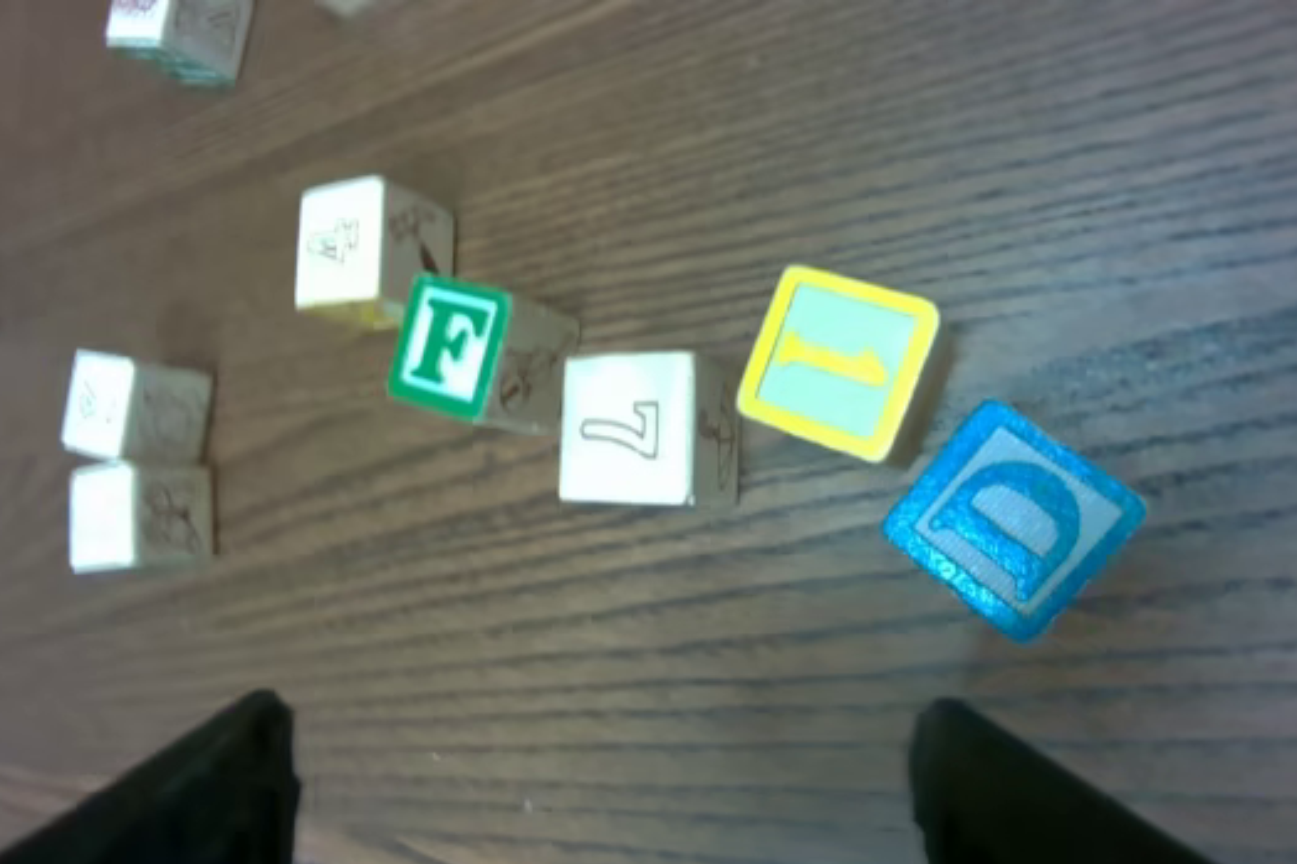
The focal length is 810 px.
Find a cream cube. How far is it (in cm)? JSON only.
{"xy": [649, 441], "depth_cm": 16.0}
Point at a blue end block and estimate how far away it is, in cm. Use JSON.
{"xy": [1013, 521], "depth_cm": 12.9}
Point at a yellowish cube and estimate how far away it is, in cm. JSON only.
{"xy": [847, 335], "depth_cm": 14.3}
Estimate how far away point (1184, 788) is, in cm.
14.0
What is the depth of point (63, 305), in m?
0.317
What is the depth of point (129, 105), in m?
0.308
